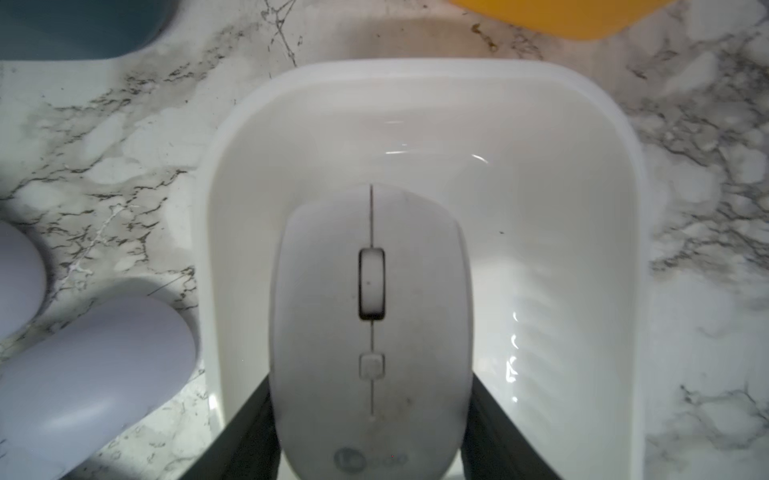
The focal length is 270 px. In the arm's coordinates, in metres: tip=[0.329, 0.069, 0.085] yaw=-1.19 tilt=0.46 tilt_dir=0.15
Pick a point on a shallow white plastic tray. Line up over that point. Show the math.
Shallow white plastic tray: at (468, 149)
Where the gripper would land: (377, 387)
Offset right in the image ~ 0.059 m
Offset up in the image ~ 0.097 m
Image right, in the arm's axes = (cos(yaw), sin(yaw)) = (cos(-1.19), sin(-1.19)) = (0.372, -0.928)
Image up, in the arm's axes = (-sin(yaw), cos(yaw)) = (0.928, 0.372)
Move = offset right * image right + offset up * image up = 0.059 * (0.372, -0.928) + 0.097 * (0.928, 0.372) = (0.112, -0.019) m
Target = tip + move = (0.329, 0.069) + (0.112, -0.019) = (0.441, 0.050) m
Distance to move = sqrt(0.112**2 + (-0.019)**2) = 0.114 m
Lined up to begin with (within 0.02 m)? 0.114 >= 0.02, so no
